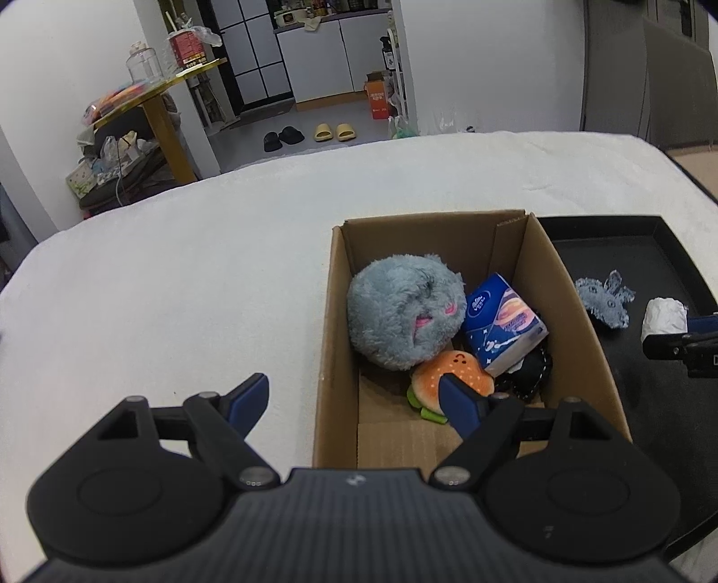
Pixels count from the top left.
what depth is the point at (431, 153) at
Give it in inches. No need to be exact.
Answer:
Around 21 inches.
Tell me the distance between the camera and the point at (593, 83). Give it in inches. No need to be exact.
Answer:
Around 42 inches.
So is the point at (497, 35) further from the camera than 86 inches, would you say?
Answer:
No.
What's the camera-distance offset of the point at (409, 26) beyond the point at (79, 302) in inches? No need to be exact.
Answer:
Around 23 inches.
Is distance camera to the point at (526, 246) smaller than 6 inches?
Answer:
No.
